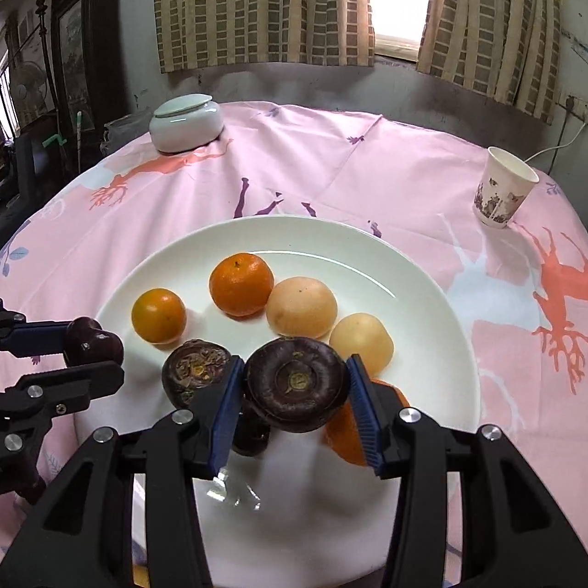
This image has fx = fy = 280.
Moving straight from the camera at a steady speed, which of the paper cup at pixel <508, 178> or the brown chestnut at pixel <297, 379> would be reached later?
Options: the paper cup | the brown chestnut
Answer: the paper cup
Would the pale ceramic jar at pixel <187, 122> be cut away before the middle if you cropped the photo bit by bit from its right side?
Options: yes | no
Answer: no
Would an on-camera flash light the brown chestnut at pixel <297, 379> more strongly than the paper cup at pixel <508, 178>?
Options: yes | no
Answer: yes
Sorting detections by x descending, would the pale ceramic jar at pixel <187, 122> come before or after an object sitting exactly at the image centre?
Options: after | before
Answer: after
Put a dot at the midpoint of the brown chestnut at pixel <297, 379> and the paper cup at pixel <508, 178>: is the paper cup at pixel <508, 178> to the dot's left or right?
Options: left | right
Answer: right
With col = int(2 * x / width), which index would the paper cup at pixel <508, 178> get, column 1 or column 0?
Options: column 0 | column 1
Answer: column 1
